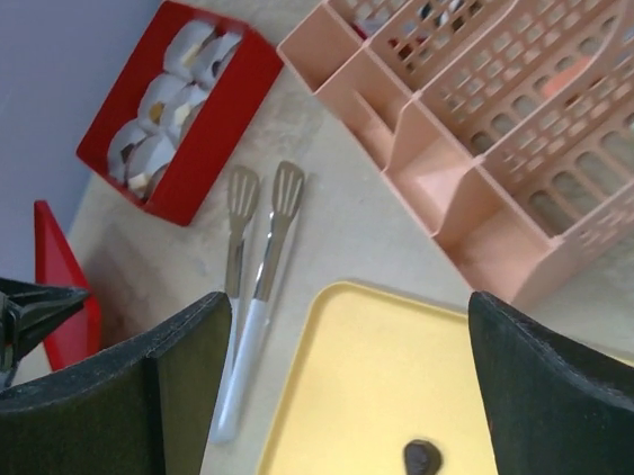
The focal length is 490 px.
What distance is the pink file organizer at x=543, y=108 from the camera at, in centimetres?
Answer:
32.1
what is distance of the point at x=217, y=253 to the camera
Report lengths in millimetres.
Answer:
572
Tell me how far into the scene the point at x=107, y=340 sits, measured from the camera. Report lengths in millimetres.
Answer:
633
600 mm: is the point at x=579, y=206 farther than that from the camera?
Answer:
no
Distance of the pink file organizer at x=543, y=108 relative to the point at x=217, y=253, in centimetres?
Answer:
38.1
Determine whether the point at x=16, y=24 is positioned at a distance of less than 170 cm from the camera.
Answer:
yes
